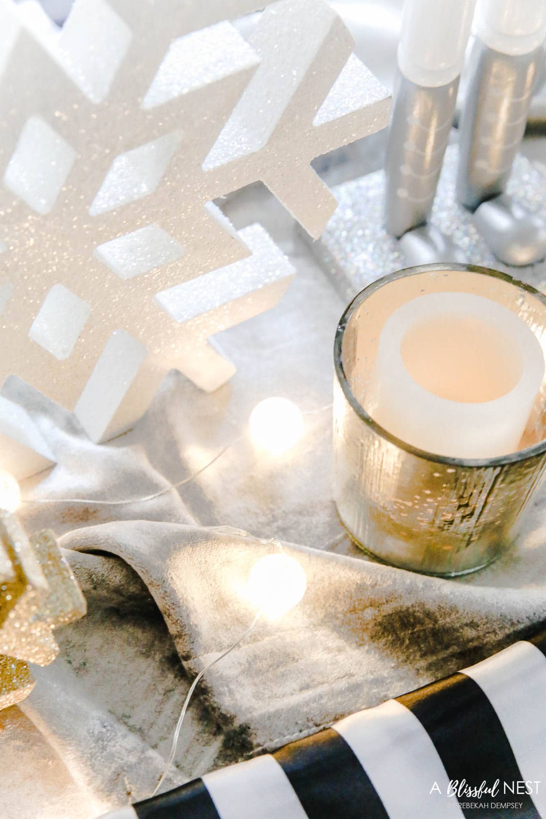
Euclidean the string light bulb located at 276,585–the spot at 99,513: 7.9 centimetres
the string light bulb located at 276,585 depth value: 38.6 centimetres
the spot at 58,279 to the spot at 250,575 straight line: 11.8 centimetres
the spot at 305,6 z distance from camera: 36.4 centimetres
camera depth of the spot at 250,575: 39.3 centimetres
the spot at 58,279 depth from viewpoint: 38.5 centimetres
